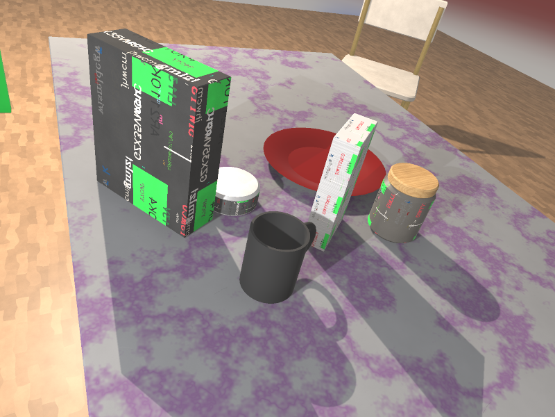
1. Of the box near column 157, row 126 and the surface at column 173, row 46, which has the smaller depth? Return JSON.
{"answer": "box near column 157, row 126"}
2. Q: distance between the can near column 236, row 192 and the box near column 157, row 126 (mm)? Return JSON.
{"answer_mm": 155}
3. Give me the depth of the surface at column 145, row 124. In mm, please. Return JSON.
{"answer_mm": 513}
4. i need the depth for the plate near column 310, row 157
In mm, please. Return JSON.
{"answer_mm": 799}
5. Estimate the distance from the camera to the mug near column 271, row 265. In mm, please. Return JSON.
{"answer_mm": 471}
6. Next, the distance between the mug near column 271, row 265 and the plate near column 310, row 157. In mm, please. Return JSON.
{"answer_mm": 370}
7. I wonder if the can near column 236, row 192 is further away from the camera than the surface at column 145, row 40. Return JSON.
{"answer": true}
